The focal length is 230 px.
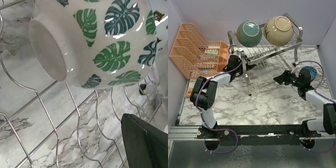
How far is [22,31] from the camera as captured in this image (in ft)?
0.817

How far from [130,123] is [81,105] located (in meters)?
0.196

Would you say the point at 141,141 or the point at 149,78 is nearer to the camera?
the point at 141,141

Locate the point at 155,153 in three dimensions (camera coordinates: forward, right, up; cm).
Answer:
(9.6, 3.0, -2.9)

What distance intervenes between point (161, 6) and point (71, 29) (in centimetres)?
8.0

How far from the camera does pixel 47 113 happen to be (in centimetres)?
27.3

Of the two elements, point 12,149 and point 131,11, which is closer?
point 131,11

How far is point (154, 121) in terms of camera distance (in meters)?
0.388

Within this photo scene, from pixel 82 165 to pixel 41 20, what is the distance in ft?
0.771

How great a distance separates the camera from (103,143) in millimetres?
362

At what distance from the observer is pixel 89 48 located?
14.9 cm

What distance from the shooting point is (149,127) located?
0.117 m

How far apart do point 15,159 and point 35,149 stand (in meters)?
0.027

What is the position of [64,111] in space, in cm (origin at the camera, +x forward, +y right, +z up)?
(29.7, -2.5, -3.6)

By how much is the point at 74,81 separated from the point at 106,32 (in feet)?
0.166

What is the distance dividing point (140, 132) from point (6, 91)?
0.528 ft

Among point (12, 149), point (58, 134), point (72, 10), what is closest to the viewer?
point (72, 10)

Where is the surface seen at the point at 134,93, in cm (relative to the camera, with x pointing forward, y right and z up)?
(44.6, 9.6, -1.9)

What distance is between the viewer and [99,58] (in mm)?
153

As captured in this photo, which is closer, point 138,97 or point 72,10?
point 72,10

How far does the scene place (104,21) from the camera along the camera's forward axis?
0.141 m

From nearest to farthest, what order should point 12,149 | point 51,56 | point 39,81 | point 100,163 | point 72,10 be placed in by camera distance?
point 72,10 < point 51,56 < point 12,149 < point 39,81 < point 100,163

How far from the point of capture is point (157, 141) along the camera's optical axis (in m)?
0.097
